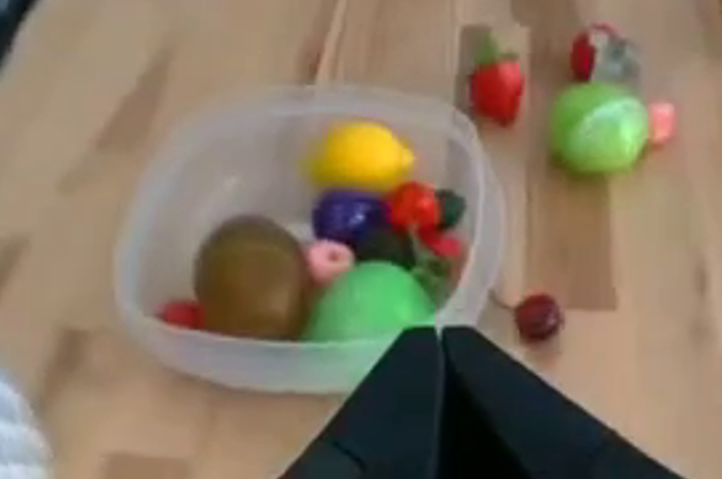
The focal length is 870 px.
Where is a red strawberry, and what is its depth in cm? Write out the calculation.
Pixel: (499, 81)
Edges: (486, 115), (511, 53)
Size in pixels = sqrt((511 - 486)^2 + (115 - 53)^2) = 67 px
Physical size ≈ 3.7 cm
Depth = focal length * physical size / size in pixels = 870 * 3.7 / 67 = 48.0 cm
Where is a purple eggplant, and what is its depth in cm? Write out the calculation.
Pixel: (353, 208)
Edges: (313, 218), (382, 218)
Size in pixels = 382 - 313 = 69 px
Physical size ≈ 3.2 cm
Depth = focal length * physical size / size in pixels = 870 * 3.2 / 69 = 40.3 cm
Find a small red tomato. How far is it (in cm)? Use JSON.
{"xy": [411, 200], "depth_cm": 39.0}
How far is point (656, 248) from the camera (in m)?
0.42
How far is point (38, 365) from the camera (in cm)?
40.3
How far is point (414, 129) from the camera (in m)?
0.44
